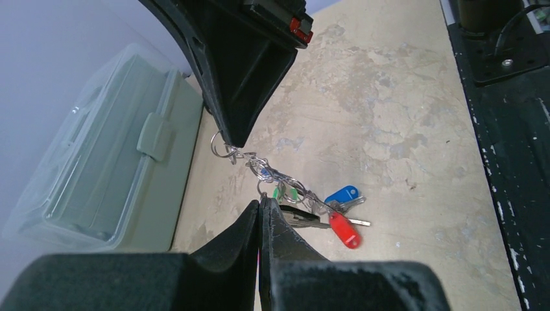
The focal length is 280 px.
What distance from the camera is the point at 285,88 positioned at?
22.45 inches

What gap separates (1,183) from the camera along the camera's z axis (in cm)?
52.0

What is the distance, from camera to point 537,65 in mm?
312

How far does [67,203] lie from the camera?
412 millimetres

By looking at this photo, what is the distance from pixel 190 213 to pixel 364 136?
14.24 inches

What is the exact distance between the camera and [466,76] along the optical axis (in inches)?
14.20

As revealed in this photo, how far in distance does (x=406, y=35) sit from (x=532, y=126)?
241 mm

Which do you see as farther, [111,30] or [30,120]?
[111,30]

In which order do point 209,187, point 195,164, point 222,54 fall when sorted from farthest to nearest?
point 195,164 → point 209,187 → point 222,54

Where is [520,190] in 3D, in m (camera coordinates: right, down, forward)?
(0.240, 0.032, 0.274)

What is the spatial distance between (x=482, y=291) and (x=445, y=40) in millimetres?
339

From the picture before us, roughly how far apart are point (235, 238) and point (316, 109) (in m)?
0.421

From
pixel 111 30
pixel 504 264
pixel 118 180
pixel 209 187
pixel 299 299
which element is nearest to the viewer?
pixel 299 299

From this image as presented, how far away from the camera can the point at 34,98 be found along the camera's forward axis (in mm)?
583

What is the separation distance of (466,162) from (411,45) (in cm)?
22.3

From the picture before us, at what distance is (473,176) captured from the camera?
305 millimetres

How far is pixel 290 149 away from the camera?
1.579 feet

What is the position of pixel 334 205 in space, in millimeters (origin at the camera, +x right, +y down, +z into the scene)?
(73, 63, 372)

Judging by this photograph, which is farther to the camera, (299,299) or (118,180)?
(118,180)

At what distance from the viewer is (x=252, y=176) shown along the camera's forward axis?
1.643 ft

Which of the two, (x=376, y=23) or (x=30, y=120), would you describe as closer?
(x=376, y=23)

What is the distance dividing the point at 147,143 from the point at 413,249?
18.37 inches

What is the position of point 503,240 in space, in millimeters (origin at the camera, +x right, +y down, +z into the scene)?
(217, 80, 266)
